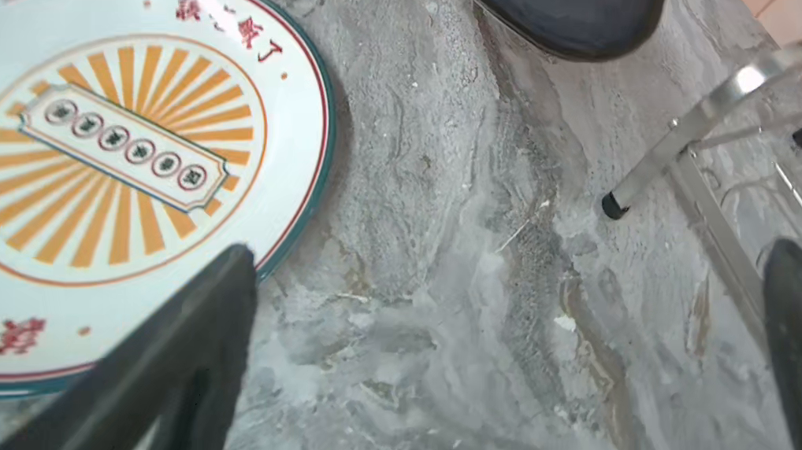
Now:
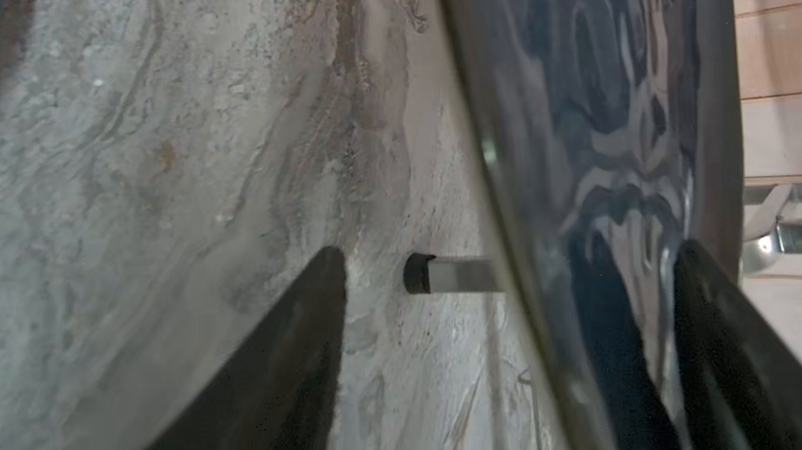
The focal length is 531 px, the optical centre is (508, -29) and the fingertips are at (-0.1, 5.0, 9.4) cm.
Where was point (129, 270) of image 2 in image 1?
[428, 213]
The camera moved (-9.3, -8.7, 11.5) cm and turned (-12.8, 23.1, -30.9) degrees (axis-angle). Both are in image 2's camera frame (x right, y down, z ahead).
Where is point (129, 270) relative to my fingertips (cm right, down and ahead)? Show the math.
In image 1: (428, 213)
Lens distortion: small
Without the rotation = (428, 213) rotated by (12.8, -23.1, 30.9) degrees = (100, -27)
Shift in y = -27 − 270 = -297 px
Pixels from centre = -27 − (-29) = 2 px
Depth = (focal length × move down − pixels from centre × move ahead) / shift = (531 × (-8.7) − 2 × 11.5) / (-297) = (-4619.7 − 23) / (-297) = -4642.7 / (-297) = 15.6 cm
Right of the camera ≈ -11.1 cm
Down from the camera ≈ 8.2 cm
From the fingertips = (right, down, depth) − fingertips = (-11.1, 8.2, 15.6) − (-0.1, 5.0, 9.4) = (-11.0, 3.2, 6.2) cm
Would closing now pinch that exact spot? no
